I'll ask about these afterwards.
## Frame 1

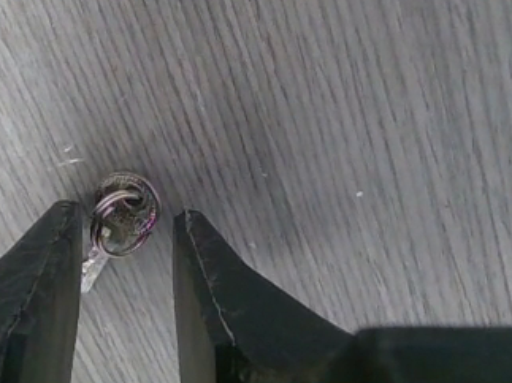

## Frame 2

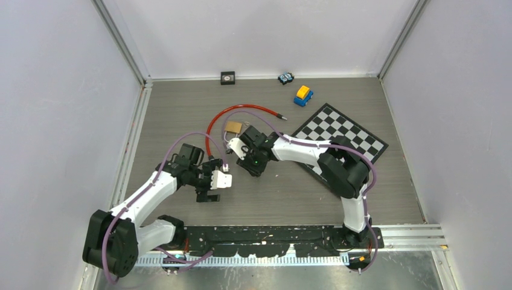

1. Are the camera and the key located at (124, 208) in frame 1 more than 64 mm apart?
Yes
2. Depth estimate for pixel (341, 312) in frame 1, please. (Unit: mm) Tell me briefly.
170 mm, roughly.
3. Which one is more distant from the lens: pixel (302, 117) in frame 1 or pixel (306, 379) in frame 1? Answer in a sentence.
Pixel (302, 117) in frame 1 is further.
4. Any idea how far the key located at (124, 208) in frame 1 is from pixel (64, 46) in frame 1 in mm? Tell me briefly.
About 37 mm apart.
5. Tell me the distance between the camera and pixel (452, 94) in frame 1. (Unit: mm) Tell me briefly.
Around 145 mm.
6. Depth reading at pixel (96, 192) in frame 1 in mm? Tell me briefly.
147 mm from the camera.
